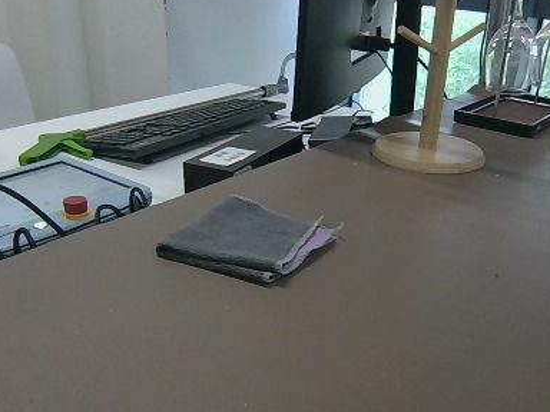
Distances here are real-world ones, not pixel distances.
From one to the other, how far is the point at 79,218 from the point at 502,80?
66.7 cm

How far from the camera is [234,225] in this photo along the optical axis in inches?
24.55

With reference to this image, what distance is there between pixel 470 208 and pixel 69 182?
558mm

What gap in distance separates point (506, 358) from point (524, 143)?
57.1 cm

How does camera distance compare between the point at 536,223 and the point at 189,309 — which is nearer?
the point at 189,309

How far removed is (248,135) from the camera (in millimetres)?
1079

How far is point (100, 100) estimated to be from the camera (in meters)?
2.522

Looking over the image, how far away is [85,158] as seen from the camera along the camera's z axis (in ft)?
3.773

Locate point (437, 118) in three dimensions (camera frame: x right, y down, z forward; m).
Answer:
(0.206, -0.112, 0.841)

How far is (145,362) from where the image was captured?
1.443ft

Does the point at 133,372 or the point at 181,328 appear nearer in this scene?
the point at 133,372

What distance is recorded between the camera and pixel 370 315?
497mm

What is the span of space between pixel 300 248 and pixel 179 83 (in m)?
1.853

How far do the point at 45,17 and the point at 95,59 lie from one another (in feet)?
0.750

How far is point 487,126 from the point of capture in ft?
3.296

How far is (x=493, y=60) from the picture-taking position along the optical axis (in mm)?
1032

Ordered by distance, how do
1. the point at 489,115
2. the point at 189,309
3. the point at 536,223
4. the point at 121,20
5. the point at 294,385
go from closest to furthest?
the point at 294,385
the point at 189,309
the point at 536,223
the point at 489,115
the point at 121,20

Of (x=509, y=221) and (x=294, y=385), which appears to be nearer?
(x=294, y=385)

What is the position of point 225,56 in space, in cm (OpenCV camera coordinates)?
(-17.3, -53.2, 245.8)

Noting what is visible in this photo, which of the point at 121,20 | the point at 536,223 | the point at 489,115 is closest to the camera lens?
the point at 536,223

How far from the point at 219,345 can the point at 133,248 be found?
17.8 cm

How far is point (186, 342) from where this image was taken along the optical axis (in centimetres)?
46.2

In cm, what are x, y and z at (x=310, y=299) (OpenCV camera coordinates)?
(2.7, 7.3, 51.8)
